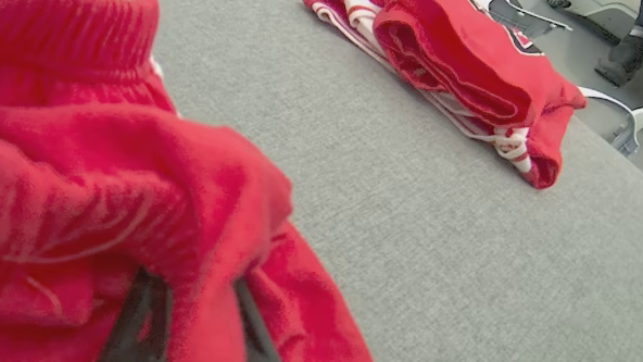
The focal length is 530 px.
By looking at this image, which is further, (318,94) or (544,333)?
(318,94)

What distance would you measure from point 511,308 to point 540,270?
4.4cm

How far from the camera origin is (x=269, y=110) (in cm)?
27.1

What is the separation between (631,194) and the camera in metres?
0.44

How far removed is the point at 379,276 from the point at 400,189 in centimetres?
6.5

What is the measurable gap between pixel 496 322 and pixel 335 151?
0.10m

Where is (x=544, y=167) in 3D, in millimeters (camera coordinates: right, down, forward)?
(124, -6, 350)

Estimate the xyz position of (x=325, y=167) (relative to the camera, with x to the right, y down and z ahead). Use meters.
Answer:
(0.001, -0.006, 0.257)

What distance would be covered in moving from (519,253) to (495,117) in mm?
86

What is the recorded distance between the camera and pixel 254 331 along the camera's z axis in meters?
0.08

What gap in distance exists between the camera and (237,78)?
279mm

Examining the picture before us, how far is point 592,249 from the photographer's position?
33.8cm

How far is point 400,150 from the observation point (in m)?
0.30

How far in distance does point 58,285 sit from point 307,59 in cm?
26.9

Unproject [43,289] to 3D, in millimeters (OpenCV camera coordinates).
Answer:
(-46, 18, 80)

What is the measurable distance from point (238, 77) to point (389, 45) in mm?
123

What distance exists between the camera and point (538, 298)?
0.27 meters

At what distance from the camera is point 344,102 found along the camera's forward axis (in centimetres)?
31.4

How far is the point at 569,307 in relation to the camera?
11.16 inches
